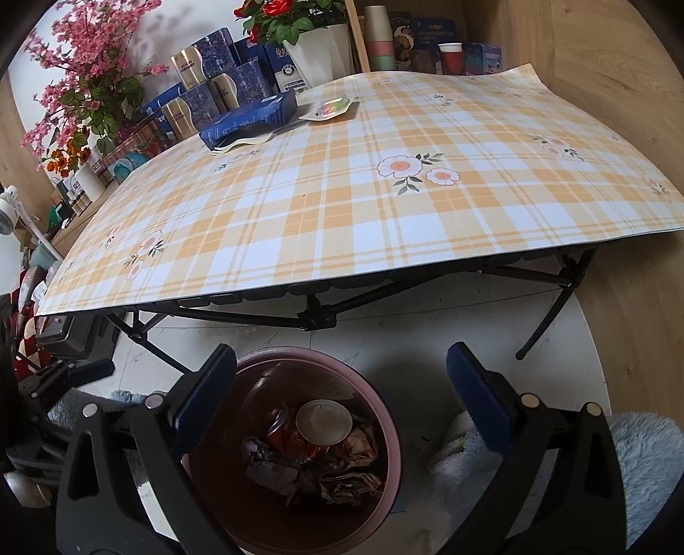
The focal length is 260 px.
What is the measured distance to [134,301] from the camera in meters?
0.176

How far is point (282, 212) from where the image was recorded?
197 millimetres

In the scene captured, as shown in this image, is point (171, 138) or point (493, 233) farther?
point (171, 138)

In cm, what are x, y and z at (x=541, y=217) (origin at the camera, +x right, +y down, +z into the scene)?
(13.5, -3.8, 13.9)

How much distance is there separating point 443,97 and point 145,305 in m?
0.465

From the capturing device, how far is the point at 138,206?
32.6cm

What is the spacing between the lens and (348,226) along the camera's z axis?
169 millimetres

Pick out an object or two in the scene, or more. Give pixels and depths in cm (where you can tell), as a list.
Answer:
- wooden wall (620, 86)
- white pot (316, 51): 45.5 cm
- plaid table (342, 192): 19.6 cm
- blue box (252, 118): 32.2 cm
- small colourful wrapper (329, 109): 32.4 cm

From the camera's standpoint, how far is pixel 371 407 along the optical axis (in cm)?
23.7

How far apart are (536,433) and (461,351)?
2.01 inches

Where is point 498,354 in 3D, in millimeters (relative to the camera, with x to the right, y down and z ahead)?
(372, 194, 530)

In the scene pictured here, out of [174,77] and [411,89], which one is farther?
[174,77]

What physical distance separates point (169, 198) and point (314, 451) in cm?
42.8

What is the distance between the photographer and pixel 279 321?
0.343 m

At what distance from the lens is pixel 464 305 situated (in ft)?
2.087

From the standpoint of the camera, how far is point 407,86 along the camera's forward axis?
406mm

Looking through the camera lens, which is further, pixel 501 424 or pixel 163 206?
pixel 163 206

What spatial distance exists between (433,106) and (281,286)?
12.95 inches
